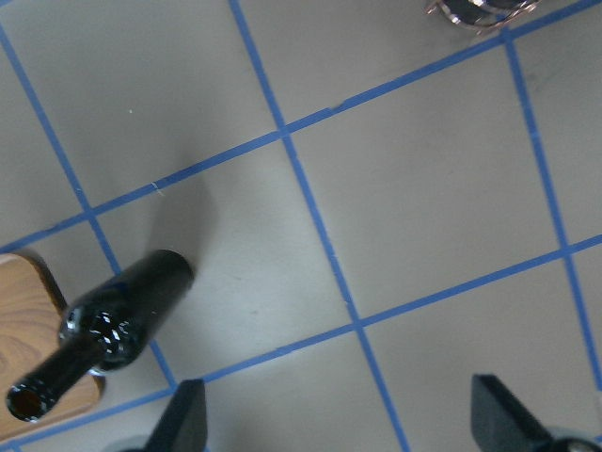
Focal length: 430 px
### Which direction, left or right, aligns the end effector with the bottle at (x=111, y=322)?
left

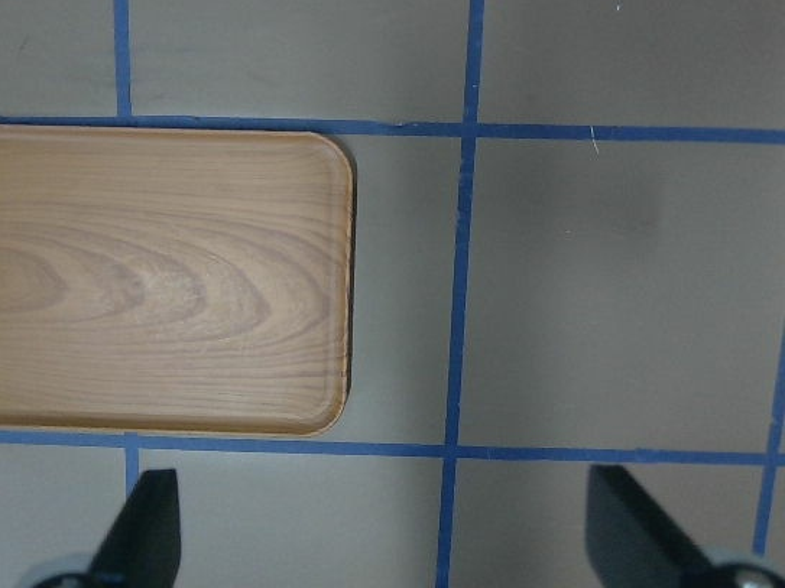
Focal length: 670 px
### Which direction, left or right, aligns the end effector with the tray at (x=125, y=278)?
left

